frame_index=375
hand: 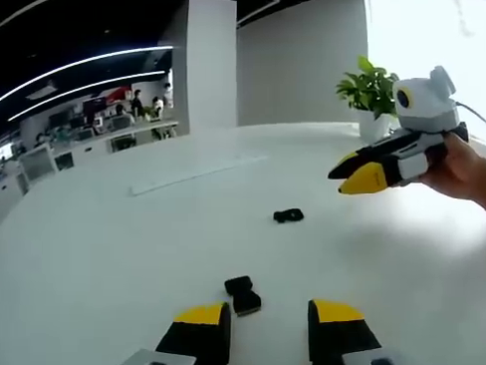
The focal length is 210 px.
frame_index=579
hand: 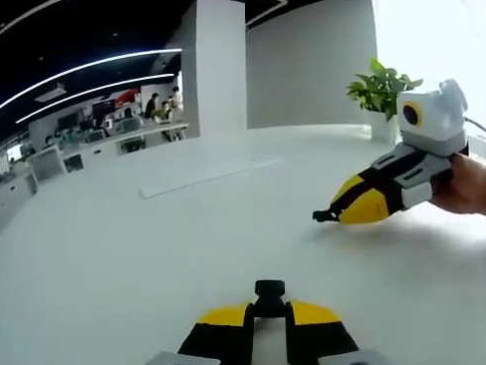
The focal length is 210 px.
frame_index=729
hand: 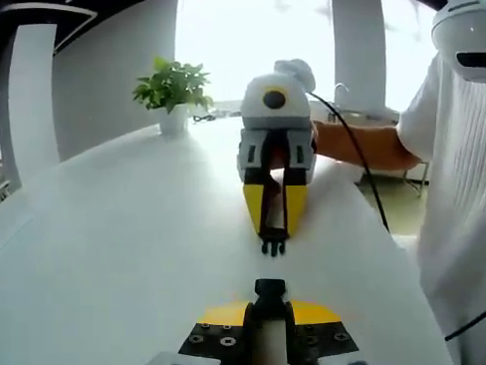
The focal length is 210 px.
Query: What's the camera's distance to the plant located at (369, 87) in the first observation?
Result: about 662 mm
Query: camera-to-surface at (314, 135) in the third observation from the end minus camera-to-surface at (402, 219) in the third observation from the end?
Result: about 554 mm
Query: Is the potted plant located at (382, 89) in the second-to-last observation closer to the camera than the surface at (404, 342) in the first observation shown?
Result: no
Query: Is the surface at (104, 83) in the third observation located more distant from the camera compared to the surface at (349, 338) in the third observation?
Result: yes
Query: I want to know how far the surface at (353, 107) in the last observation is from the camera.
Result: about 1959 mm
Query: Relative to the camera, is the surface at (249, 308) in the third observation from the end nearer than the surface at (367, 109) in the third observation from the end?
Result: yes
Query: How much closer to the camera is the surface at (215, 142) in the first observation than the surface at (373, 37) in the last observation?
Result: 922 mm
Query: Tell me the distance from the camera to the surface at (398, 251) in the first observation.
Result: about 160 mm
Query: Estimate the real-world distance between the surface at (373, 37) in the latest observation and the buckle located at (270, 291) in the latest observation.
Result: about 2640 mm
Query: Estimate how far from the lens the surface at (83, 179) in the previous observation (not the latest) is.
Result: about 494 mm
